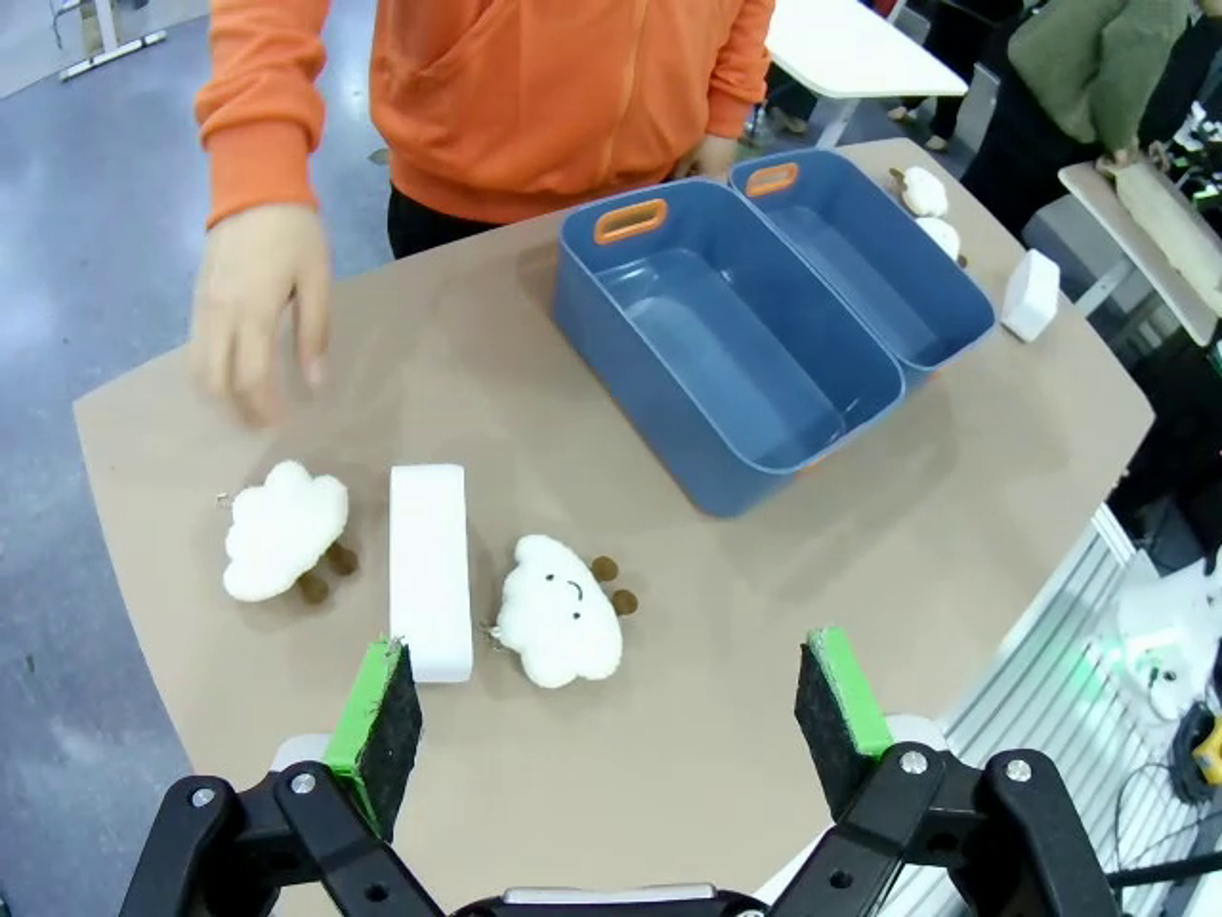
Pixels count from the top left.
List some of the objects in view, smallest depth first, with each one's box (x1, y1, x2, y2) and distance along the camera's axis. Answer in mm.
1. white rectangular block: [390, 464, 474, 684], 390 mm
2. white cloud plush toy: [223, 460, 349, 602], 432 mm
3. white cloud plush toy: [491, 535, 622, 688], 435 mm
4. blue plastic bin: [554, 180, 903, 516], 630 mm
5. blue plastic bin: [731, 149, 997, 386], 724 mm
6. white rectangular block: [1001, 250, 1060, 342], 735 mm

